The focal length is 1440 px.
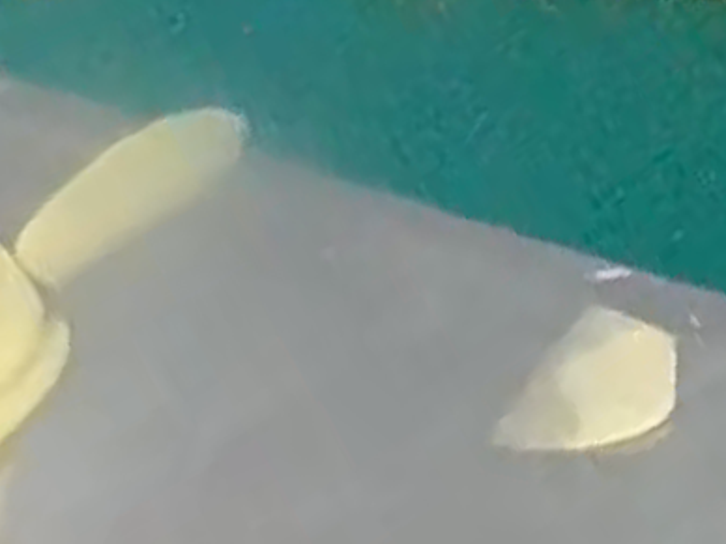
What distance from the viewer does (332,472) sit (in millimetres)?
339

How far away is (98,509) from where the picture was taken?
34.2cm

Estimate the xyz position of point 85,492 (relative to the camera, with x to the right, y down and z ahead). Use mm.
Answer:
(-64, 52, 347)

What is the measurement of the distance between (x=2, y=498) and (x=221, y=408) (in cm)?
5.4

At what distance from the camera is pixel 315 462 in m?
0.342

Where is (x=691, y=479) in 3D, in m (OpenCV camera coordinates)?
(0.073, 0.046, 0.314)

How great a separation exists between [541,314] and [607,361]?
0.075 feet

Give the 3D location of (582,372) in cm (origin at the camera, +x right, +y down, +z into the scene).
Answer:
(5.3, 2.4, 34.1)

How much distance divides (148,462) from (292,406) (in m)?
0.036

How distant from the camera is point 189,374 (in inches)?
14.55

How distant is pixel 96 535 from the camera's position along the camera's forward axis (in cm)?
33.6

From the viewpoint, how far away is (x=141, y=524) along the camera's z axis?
1.104 ft

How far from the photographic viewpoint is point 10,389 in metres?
0.381

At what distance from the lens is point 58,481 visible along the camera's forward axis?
0.352 meters

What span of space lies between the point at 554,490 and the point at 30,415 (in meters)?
0.136

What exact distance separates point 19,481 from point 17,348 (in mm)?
48

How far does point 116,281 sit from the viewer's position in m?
0.408
